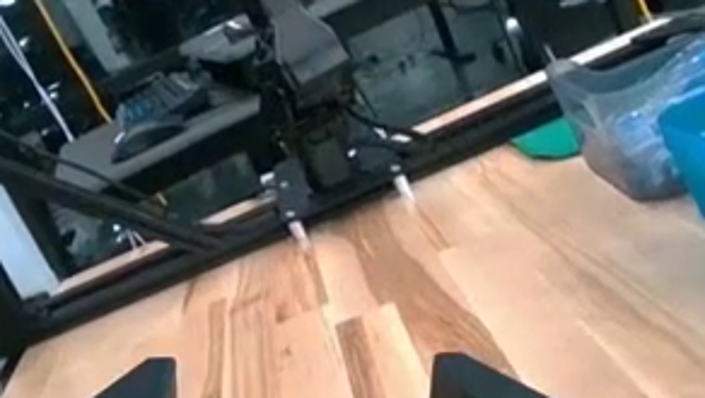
Check: the surface at (674, 37) nearer than 460 millimetres to camera? True or false?
Answer: false
Give an estimate of the distance between the surface at (230, 360) and the surface at (194, 150). (Unit: millimeters) Use a full sentence.
Answer: The surface at (230, 360) and the surface at (194, 150) are 623 millimetres apart.
Which is closest to the camera between the surface at (68, 80) and the surface at (452, 271)? Use a full sentence.
Answer: Of the surface at (452, 271) and the surface at (68, 80), the one nearer the lens is the surface at (452, 271).
Which of the surface at (230, 360) and the surface at (44, 358) is at the front, depth-wise? Use a full sentence.
Answer: From the camera's viewpoint, the closer of the surface at (230, 360) and the surface at (44, 358) is the surface at (230, 360).
What's the distance from my viewpoint to the surface at (194, 150) (millimeters)? Use a full sentence.
Answer: From the viewpoint of this photo, the surface at (194, 150) is 1136 millimetres away.
